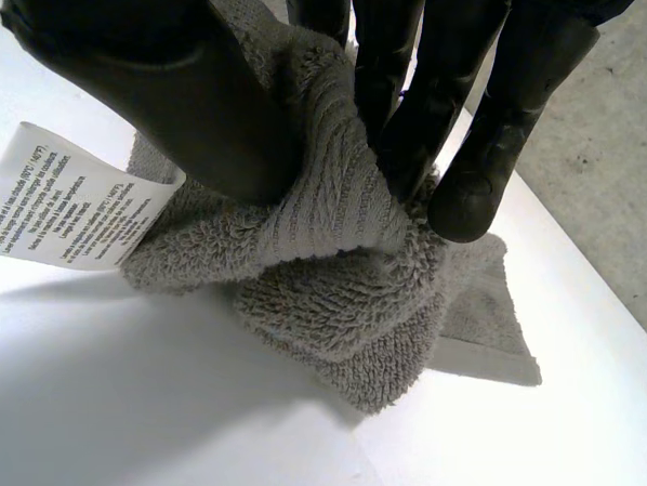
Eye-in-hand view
Prompt: Which is nearer to the camera, would you say: the spot at pixel (571,288) or the spot at pixel (171,452)?
Response: The spot at pixel (171,452).

Prompt: How far is the spot at pixel (171,452) from the spot at pixel (154,484)? I need it in m.
Response: About 0.011 m.

Prompt: Estimate depth: the spot at pixel (631,176). I need it in m.
Response: About 0.549 m.

Prompt: Depth comparison between the spot at pixel (102,303) and the spot at pixel (154,484): which is farther?
Response: The spot at pixel (102,303).

Prompt: how far the spot at pixel (102,303) from the spot at pixel (548,232)
I need it in m.
Response: About 0.545 m.

Prompt: Say whether the spot at pixel (548,232) is located less than 1.2 m from the camera that shot this. Reply YES or NO.
Response: YES.

